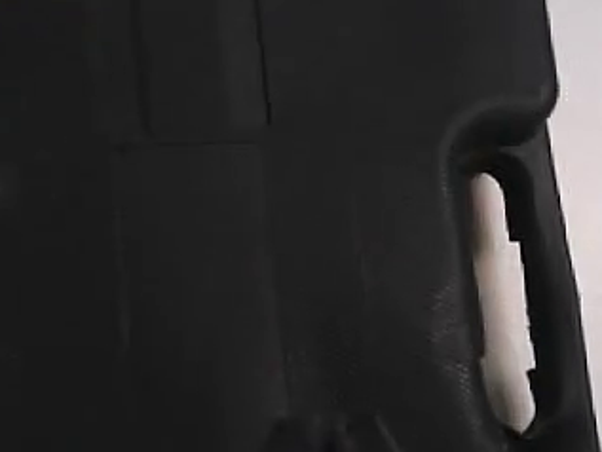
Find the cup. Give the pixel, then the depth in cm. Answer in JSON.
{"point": null, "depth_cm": null}
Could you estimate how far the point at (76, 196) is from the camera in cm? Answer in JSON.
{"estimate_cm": 27.8}
